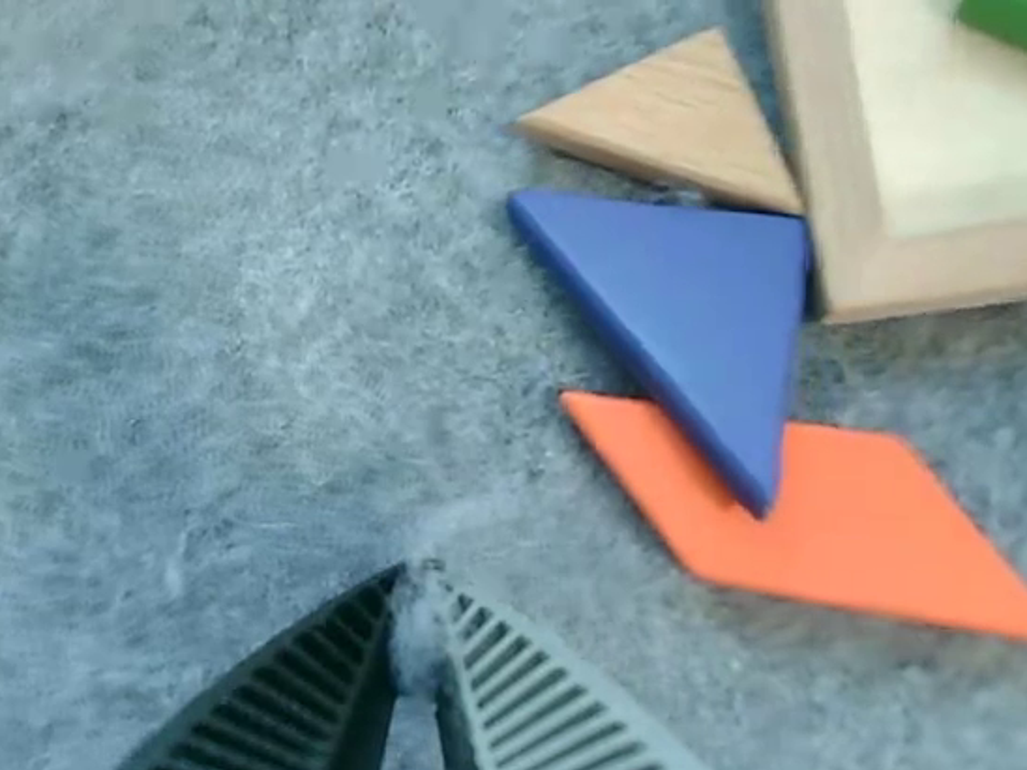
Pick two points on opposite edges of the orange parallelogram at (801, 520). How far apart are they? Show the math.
Actual span ≈ 2.5 cm
Opposite edges: (789, 597), (818, 426)
Span in the image = √((818 - 789)² + (597 - 426)²) = 173 px
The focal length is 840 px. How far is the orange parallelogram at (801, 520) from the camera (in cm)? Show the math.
Distance from the camera = focal length · actual span / span in the image = 840 · 2.5 / 173 = 12.1 cm
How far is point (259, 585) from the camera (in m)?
0.148
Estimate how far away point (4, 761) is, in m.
0.156
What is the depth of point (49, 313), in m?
0.166
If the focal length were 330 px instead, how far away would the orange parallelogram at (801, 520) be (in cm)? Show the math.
Distance from the camera = focal length · actual span / span in the image = 330 · 2.5 / 173 = 4.8 cm
